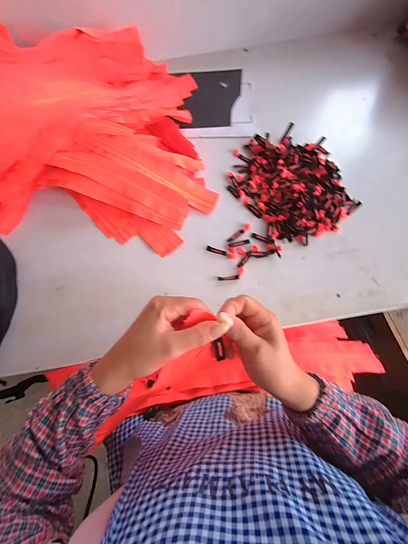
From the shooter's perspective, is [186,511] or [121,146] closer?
[186,511]

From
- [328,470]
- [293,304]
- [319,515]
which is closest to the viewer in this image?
[319,515]

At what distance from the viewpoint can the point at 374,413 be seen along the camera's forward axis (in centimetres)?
28.2

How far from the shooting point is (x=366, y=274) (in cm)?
49.0

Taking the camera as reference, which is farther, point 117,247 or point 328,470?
point 117,247

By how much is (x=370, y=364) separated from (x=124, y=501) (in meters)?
0.501

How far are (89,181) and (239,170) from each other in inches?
14.12

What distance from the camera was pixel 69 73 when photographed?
0.525 meters

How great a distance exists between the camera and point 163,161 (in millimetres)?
518

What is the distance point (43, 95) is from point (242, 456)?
0.783 meters

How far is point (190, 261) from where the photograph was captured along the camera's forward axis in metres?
0.506

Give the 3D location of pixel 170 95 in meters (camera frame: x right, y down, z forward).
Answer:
(-0.098, -0.519, 0.641)

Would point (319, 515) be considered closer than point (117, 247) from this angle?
Yes

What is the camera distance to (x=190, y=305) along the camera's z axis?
25.3cm

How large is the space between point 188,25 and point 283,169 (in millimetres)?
643

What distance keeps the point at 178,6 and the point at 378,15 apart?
642 millimetres

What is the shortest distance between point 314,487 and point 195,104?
817 mm

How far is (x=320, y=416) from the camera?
0.273m

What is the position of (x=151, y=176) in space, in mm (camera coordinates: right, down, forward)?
(-121, -222, 512)

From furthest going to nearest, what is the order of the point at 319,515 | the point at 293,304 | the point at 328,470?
the point at 293,304 → the point at 328,470 → the point at 319,515

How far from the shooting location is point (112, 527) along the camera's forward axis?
22.3cm

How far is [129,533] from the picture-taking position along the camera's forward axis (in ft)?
0.678

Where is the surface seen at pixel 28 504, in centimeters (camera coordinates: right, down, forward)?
(-17.9, 23.5, 23.8)
